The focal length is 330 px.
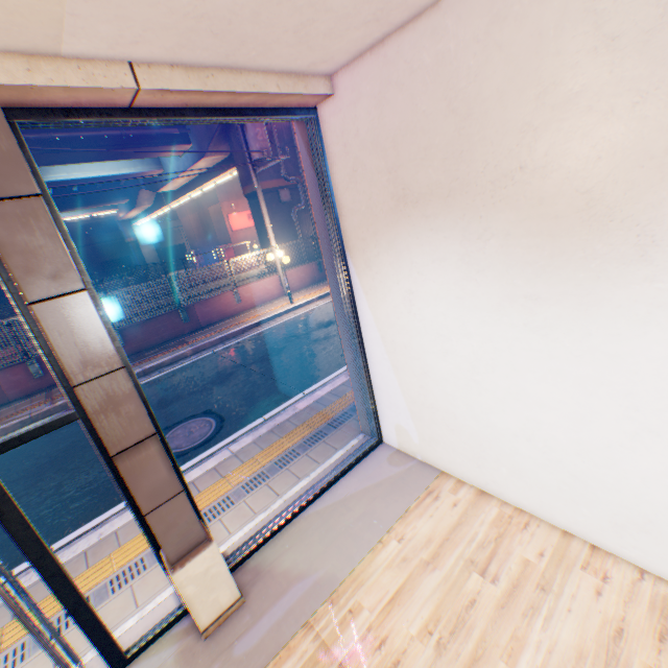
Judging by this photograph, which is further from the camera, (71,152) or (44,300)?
(71,152)

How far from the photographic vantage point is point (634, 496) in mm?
2586

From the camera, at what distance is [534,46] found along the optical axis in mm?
2016

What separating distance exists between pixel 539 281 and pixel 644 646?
2.66 meters

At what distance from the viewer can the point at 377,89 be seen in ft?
9.39

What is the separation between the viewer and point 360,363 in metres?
4.45

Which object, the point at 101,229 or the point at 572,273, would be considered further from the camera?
the point at 101,229

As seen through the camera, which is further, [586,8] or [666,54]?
[586,8]

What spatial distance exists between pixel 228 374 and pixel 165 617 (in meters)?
6.21

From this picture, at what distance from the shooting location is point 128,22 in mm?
1786

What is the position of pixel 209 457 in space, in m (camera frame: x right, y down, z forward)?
(-2.14, 2.12, 5.73)

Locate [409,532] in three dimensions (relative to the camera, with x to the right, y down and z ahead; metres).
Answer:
(0.79, 2.07, 3.48)

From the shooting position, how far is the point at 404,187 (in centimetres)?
303

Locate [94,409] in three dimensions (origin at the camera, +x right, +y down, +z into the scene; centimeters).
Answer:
(-161, 51, 225)

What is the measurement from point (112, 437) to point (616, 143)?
368 centimetres

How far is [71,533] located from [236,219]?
103ft

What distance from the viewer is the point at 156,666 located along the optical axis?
2.85m

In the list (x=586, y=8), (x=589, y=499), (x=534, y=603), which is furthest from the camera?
(x=589, y=499)

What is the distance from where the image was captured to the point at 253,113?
301cm

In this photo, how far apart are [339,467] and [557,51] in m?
4.42

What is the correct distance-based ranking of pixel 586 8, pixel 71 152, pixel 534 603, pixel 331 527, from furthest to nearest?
pixel 71 152
pixel 331 527
pixel 534 603
pixel 586 8

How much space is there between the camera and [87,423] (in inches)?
97.7

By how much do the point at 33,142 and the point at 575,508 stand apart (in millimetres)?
20035
